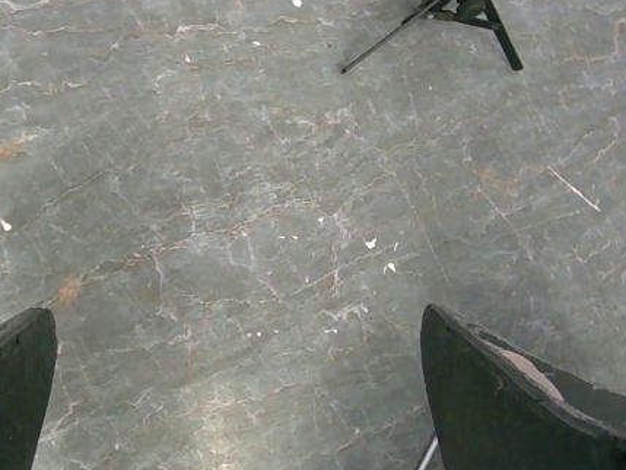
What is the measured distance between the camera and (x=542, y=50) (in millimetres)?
630

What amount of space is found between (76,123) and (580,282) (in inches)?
17.83

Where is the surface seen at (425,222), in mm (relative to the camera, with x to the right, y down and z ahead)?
(90, -10, 529)

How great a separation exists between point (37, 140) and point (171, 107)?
0.098m

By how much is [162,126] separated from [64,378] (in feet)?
0.607

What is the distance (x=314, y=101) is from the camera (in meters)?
0.503

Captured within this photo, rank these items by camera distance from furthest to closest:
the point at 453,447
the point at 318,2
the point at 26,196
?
the point at 318,2, the point at 26,196, the point at 453,447

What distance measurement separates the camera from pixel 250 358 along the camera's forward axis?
440 millimetres

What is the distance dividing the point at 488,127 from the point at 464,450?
0.493 m

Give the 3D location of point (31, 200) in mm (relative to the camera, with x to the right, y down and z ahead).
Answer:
(-183, -22, 391)

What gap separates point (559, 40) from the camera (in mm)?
643

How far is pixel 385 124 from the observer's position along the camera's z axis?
53.0cm

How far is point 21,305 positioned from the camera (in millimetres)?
377

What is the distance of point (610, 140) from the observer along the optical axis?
0.648 metres

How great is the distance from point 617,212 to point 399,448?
0.327 metres

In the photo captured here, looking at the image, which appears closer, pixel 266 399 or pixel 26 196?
pixel 26 196

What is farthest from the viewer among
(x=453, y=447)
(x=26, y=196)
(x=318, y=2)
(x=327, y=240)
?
(x=318, y=2)

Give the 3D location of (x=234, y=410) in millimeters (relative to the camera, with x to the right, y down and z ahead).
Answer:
(-55, 121, 428)

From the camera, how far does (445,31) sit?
57.9cm

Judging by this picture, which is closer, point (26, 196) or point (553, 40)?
point (26, 196)

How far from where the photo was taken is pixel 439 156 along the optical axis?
21.63 inches

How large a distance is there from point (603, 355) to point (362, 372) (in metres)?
0.249

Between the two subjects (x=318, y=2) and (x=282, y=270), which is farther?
(x=318, y=2)
